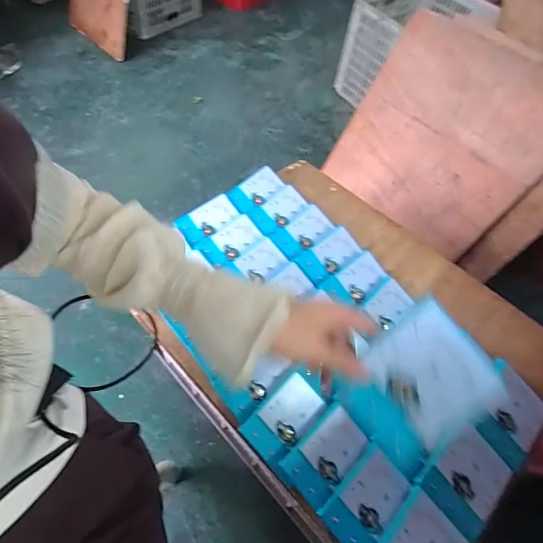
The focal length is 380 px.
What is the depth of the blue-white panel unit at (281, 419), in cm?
50.5
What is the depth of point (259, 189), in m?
0.72
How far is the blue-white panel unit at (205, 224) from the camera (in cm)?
69.3
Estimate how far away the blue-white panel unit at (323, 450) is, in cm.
49.1
